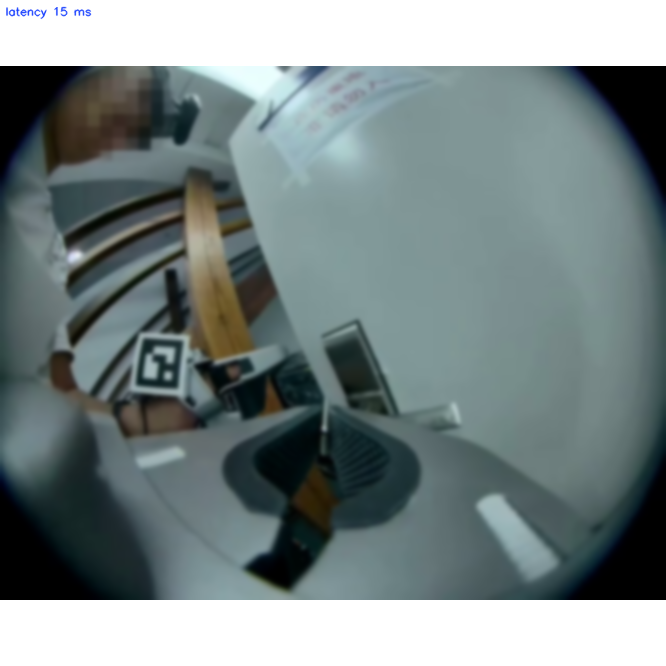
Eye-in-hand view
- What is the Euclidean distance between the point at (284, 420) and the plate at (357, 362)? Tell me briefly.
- Close to 15.4 centimetres.
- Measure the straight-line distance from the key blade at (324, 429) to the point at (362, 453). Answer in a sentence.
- I get 3.8 centimetres.
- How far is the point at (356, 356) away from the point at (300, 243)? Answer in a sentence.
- That's roughly 20.0 centimetres.
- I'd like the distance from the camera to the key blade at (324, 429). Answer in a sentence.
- That's 10.0 centimetres.
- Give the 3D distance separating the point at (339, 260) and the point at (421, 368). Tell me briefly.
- 18.1 centimetres or so.
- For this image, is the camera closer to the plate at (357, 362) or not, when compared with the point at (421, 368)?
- Nope
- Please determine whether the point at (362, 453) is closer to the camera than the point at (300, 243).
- Yep
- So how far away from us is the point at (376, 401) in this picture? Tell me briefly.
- 21.0 centimetres, roughly.
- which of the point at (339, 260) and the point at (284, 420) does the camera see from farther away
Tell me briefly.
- the point at (339, 260)
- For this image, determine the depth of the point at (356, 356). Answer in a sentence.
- It's roughly 22.1 centimetres from the lens.
